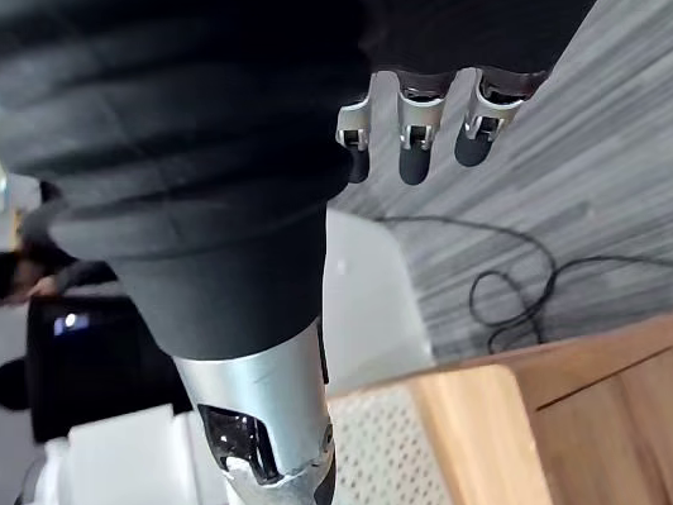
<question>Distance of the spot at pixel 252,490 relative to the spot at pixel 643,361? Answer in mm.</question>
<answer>450</answer>
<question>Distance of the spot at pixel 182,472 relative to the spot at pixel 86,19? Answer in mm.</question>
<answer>743</answer>
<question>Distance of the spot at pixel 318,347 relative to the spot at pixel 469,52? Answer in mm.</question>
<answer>64</answer>
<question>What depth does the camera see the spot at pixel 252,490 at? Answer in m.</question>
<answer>0.072</answer>
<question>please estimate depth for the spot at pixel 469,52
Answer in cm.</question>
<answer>7.5</answer>
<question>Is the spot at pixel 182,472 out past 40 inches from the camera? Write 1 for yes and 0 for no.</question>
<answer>0</answer>
